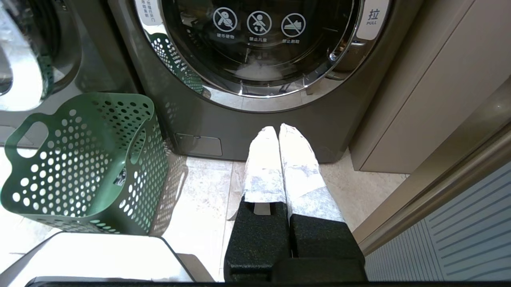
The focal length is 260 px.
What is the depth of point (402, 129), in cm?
78.6
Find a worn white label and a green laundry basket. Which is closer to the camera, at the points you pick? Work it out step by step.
Worn white label: at (375, 18), depth: about 53.3 cm
Green laundry basket: at (84, 187), depth: about 83.1 cm
Comparison: 53.3 < 83.1
Closer to the camera: worn white label
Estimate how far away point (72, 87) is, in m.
0.764
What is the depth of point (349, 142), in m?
0.932
